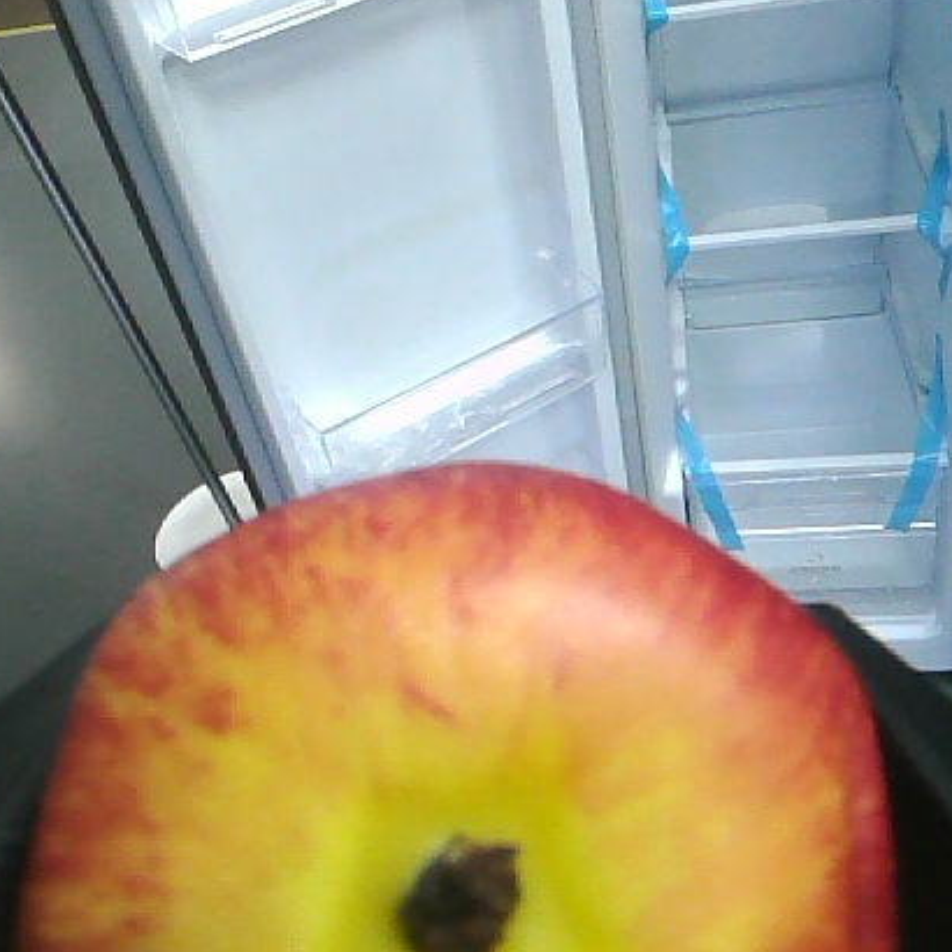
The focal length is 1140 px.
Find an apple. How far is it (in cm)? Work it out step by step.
Pixel: (460, 723)
Edge pixels: (68, 726), (871, 726)
Size in the image = 871 − 68 = 803 px
Actual size ≈ 6.2 cm
Distance from the camera = focal length × actual size ÷ size in the image = 1140 × 6.2 ÷ 803 = 8.8 cm
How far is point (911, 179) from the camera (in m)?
1.358
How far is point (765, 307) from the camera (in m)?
1.611
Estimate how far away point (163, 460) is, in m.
2.139
